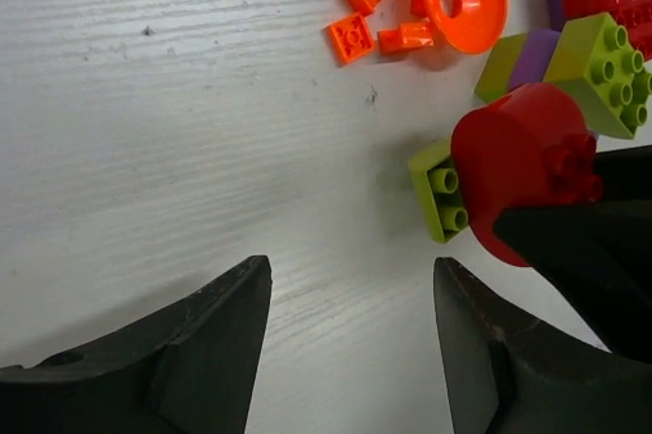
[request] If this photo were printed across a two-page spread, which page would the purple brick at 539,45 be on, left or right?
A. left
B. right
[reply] B
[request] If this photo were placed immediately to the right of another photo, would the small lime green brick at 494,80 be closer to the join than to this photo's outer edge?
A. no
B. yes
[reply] A
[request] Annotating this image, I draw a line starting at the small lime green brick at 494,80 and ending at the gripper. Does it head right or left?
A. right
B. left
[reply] B
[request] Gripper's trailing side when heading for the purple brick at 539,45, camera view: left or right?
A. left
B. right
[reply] A
